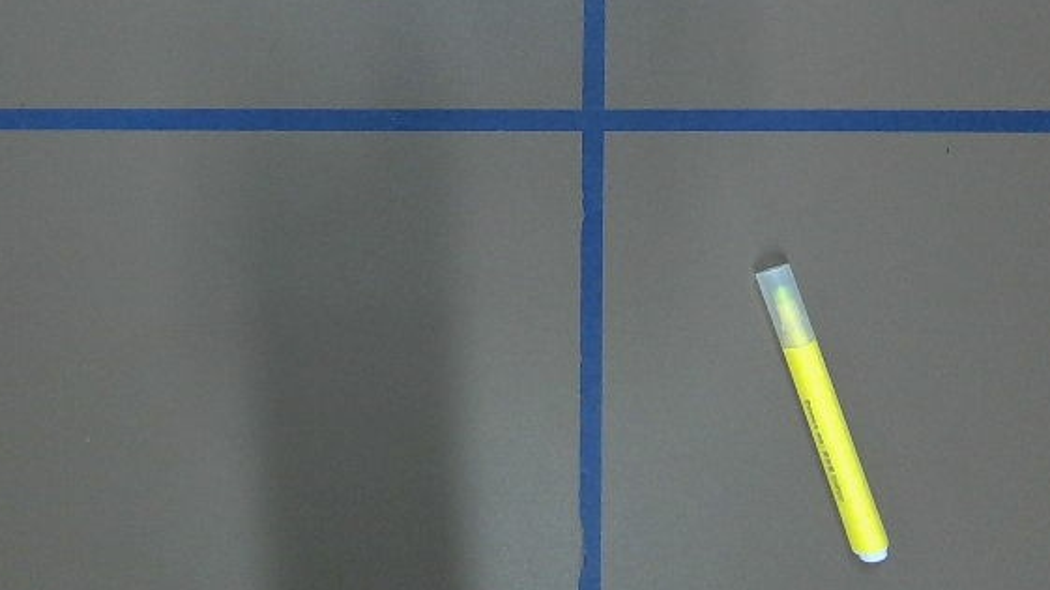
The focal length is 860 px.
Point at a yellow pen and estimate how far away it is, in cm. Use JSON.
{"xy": [777, 283], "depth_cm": 38.4}
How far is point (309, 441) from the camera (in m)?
0.397
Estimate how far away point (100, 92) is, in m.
0.406
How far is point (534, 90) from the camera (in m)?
0.398
